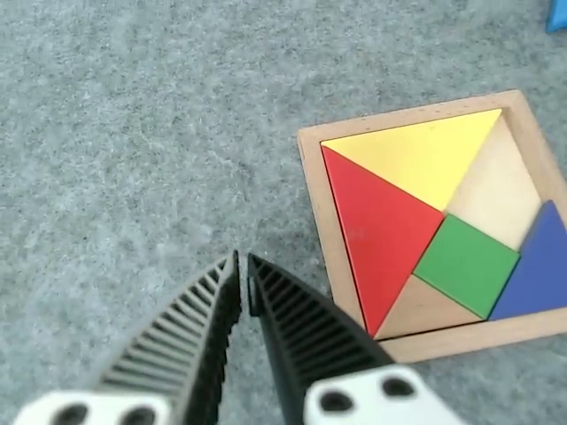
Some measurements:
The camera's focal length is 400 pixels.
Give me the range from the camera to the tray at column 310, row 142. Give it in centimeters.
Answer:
19 centimeters
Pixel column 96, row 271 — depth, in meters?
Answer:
0.18 meters
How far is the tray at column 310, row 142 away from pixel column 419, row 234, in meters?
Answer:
0.06 meters
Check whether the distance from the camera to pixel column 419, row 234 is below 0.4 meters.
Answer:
yes
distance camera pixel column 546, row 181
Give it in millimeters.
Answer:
184 millimeters
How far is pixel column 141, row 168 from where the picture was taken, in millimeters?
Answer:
191 millimeters
